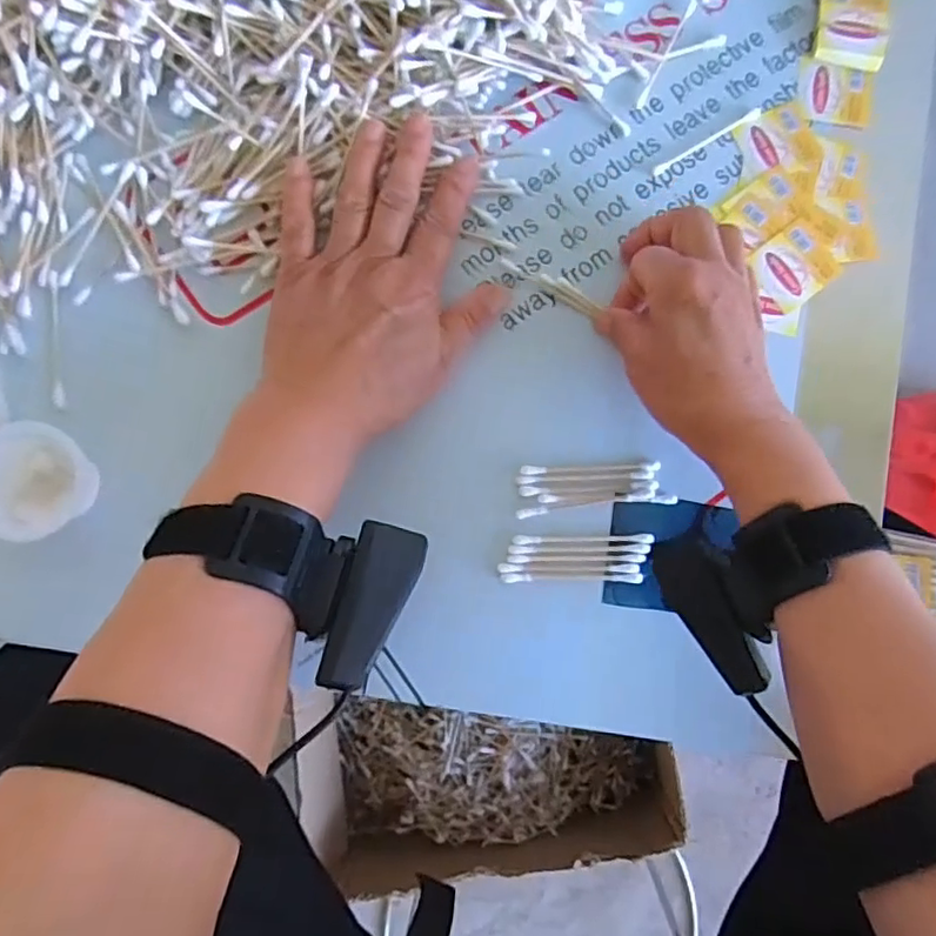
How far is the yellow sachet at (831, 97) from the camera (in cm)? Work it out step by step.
Edges: (798, 87), (872, 101)
Real size ≈ 4.4 cm
Apparent size = √((872 − 798)² + (101 − 87)²) = 75 px
Focal length ≈ 680 px
Depth = focal length × real size ÷ apparent size = 680 × 4.4 ÷ 75 = 39.9 cm
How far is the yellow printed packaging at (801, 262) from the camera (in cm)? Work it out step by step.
Edges: (762, 314), (840, 263)
Real size ≈ 5.2 cm
Apparent size = √((840 − 762)² + (314 − 263)²) = 93 px
Depth = focal length × real size ÷ apparent size = 680 × 5.2 ÷ 93 = 38.0 cm
